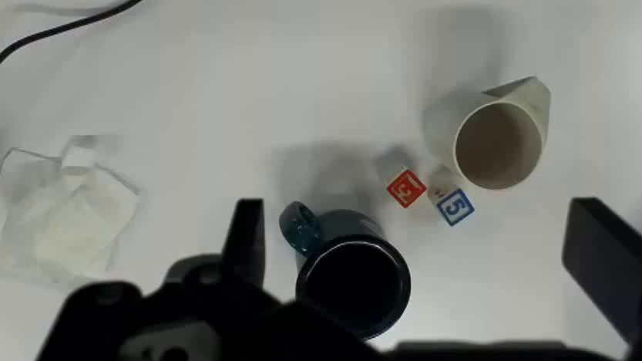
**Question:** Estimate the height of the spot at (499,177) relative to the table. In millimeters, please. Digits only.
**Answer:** 75

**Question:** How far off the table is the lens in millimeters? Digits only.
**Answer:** 555

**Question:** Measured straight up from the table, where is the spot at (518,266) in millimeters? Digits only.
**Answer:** 0

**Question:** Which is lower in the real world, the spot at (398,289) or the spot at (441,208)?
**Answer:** spot at (441,208)

